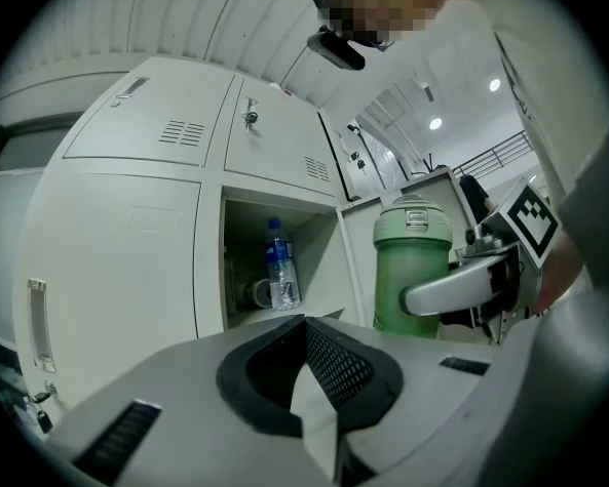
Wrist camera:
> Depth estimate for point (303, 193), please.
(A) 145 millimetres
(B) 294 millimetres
B
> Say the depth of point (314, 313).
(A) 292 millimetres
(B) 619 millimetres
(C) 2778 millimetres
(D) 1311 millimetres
A
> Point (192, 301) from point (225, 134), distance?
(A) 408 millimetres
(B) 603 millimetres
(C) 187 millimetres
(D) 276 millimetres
D
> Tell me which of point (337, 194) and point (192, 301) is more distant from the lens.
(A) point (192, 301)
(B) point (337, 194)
B
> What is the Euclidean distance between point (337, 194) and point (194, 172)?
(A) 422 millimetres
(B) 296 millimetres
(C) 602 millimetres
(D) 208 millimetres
B
